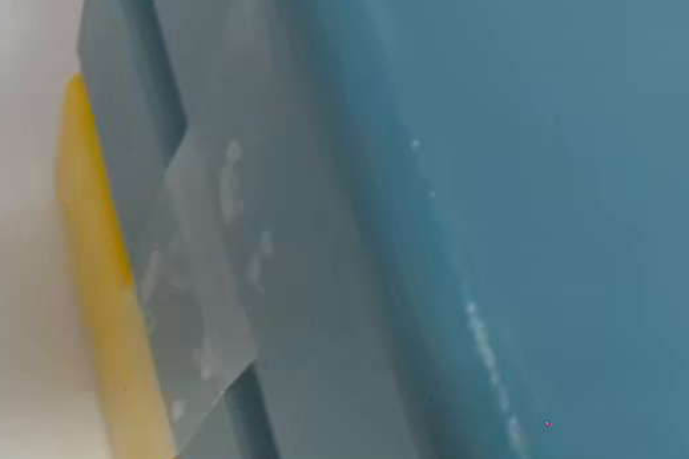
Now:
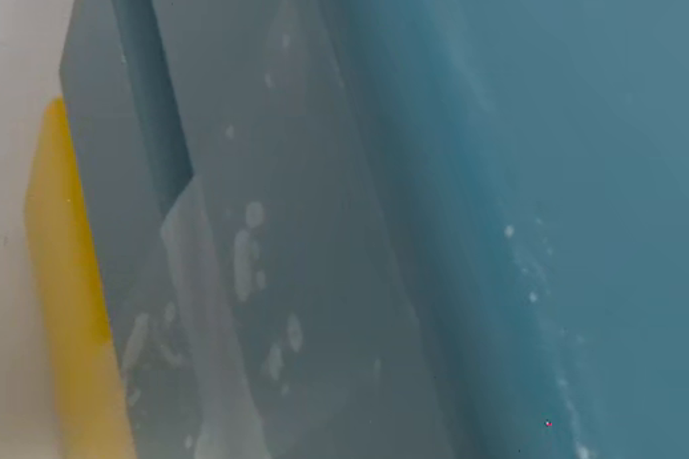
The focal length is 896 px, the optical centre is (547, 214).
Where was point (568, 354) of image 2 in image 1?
[461, 241]
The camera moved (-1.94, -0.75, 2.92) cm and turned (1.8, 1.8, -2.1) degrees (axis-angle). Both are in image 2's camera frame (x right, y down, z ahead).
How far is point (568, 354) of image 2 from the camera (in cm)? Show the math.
In image 1: (461, 241)
Lens distortion: small, but non-square pixels can throw off triangulation
Depth ~ 10.1 cm
